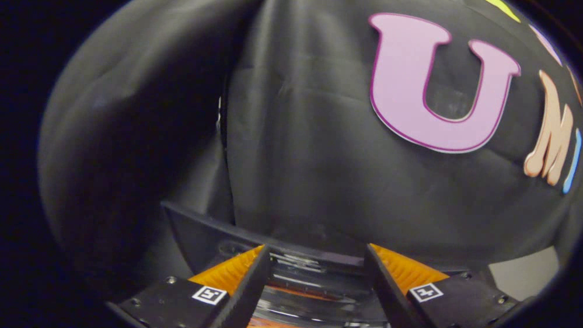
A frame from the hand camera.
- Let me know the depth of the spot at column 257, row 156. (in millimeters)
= 373
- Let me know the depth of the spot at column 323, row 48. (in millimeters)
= 294
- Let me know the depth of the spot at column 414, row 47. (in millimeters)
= 218
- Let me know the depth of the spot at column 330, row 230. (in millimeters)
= 405
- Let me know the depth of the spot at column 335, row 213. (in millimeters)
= 398
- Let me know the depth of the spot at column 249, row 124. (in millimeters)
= 342
